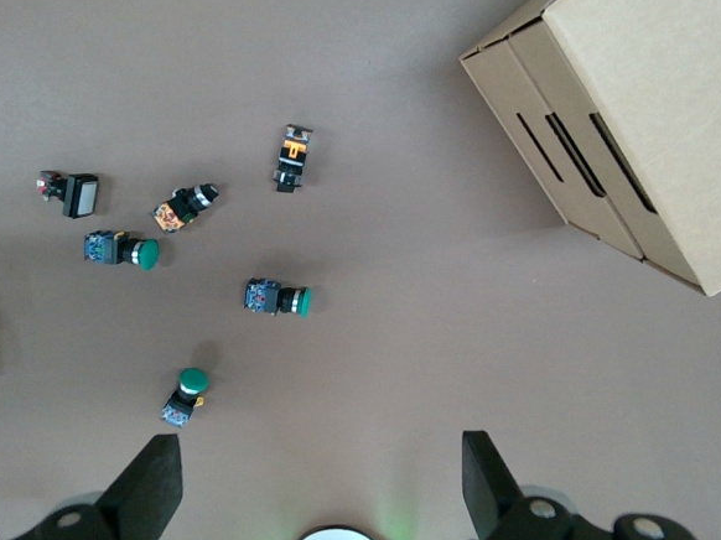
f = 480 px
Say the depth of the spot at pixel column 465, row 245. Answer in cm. That's 60.7 cm.
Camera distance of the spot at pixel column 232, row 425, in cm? It's about 68.0 cm away.
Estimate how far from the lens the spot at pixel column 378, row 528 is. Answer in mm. About 741 mm from the camera.
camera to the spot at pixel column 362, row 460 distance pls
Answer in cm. Looks like 70.2 cm.
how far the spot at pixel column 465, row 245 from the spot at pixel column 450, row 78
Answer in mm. It's about 200 mm.
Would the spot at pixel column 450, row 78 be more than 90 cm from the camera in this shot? Nope.
